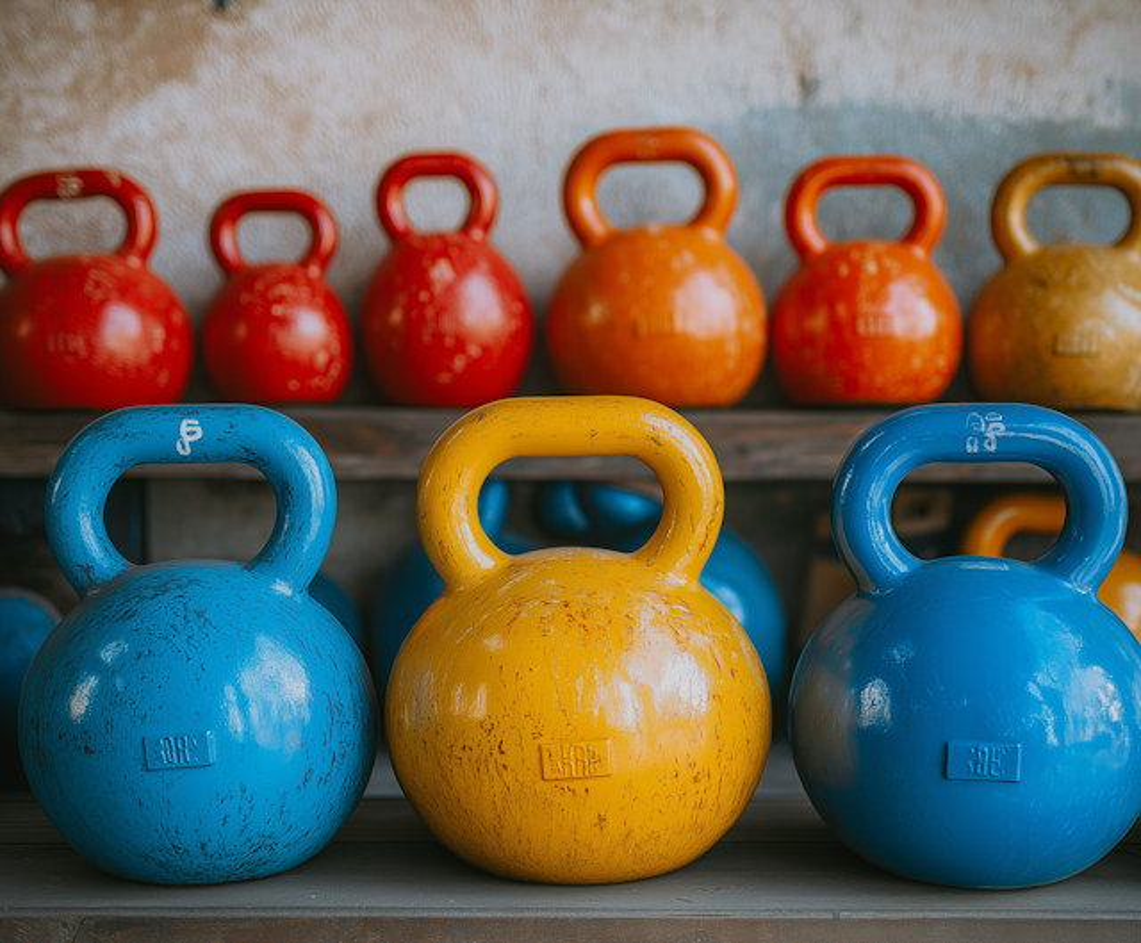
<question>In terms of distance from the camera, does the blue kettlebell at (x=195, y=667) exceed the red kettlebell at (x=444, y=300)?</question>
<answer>No.</answer>
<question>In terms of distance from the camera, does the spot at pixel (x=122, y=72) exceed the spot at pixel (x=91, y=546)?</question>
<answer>Yes.</answer>
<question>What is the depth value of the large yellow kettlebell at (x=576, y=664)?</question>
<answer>About 87.5 cm.</answer>
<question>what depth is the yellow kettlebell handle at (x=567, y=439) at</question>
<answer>About 93.0 cm.</answer>
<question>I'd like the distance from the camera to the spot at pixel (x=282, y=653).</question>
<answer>About 90.0 cm.</answer>
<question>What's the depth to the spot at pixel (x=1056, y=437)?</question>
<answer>About 91.4 cm.</answer>
